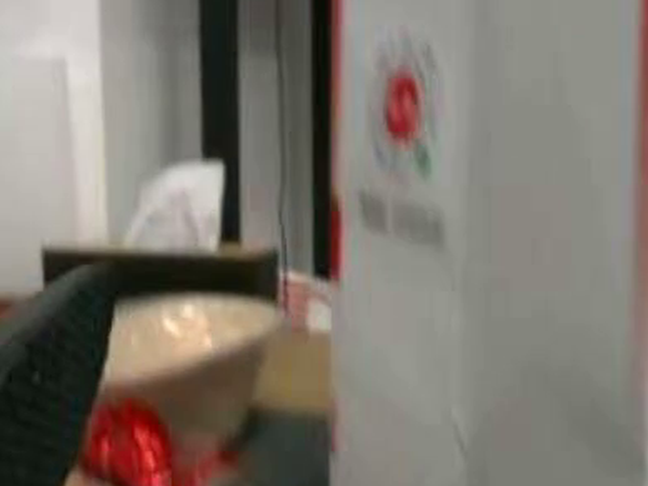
Query: In this picture, how far from the camera is the spot located at (573, 318) in cm? Leave out the unit.
Result: 21.2
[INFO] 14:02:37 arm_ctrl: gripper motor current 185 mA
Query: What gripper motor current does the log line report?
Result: The log line reports a gripper motor current of 185 mA.
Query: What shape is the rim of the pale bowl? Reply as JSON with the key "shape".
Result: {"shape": "round"}
Query: Camera-to-spot at (513, 148) range in cm? Leave out the unit.
Result: 23.5
Query: Distance from the spot at (513, 148) to the spot at (608, 222) in cm? Leave out the unit.
Result: 4.4
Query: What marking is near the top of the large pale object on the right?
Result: It has a blurry round red logo with a bit of green at its lower right.
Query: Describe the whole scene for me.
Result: This is a blurry close view of a cluttered surface. A large pale object with a printed logo fills the right side, and on the left there is a pale bowl with something shiny and red in front of it. Behind the bowl is a dark box with white tissue sticking up, and a dark gripper finger shows at the left edge.
Query: How far is the spot at (645, 240) away from the spot located at (573, 318) in cm? Leave out the unit.
Result: 3.2
